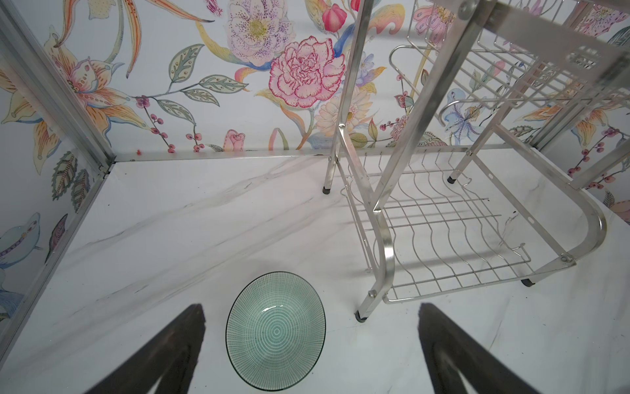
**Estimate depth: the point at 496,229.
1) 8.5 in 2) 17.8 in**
2)

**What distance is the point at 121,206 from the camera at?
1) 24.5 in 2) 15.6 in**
2)

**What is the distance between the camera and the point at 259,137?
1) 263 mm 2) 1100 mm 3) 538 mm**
3)

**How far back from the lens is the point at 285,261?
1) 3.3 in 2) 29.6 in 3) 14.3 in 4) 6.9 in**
3)

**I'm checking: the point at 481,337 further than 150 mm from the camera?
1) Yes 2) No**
1)

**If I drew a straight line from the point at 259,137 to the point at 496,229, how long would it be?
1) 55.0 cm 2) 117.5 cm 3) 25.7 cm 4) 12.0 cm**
1)

